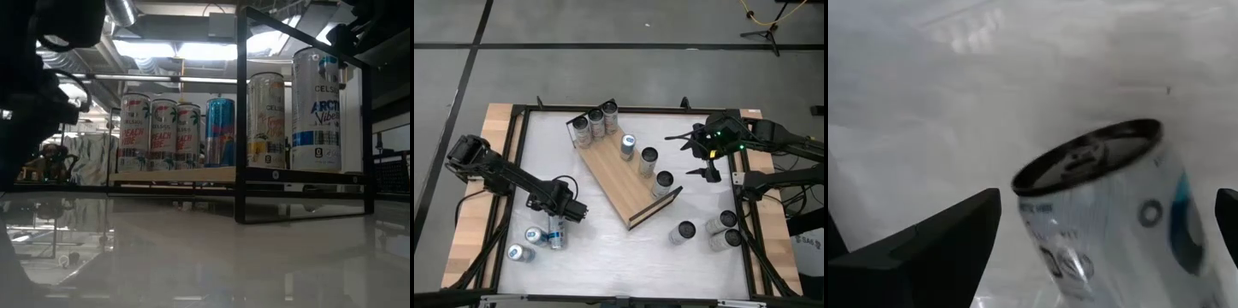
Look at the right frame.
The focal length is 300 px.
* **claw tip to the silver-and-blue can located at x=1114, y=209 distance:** 0.030m
